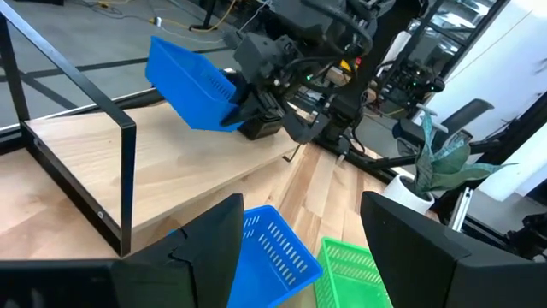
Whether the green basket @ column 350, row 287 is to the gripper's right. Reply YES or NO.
YES

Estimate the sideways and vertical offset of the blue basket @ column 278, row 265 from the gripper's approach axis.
Left by 0.8 cm / down by 20.5 cm

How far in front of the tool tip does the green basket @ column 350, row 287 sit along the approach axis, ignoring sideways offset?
22.2 cm

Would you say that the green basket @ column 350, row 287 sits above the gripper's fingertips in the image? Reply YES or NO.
NO

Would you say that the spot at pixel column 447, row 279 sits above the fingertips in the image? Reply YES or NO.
NO

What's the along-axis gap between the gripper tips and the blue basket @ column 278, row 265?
19.8 cm

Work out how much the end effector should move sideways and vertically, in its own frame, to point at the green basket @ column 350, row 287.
Right by 10.0 cm / down by 26.7 cm

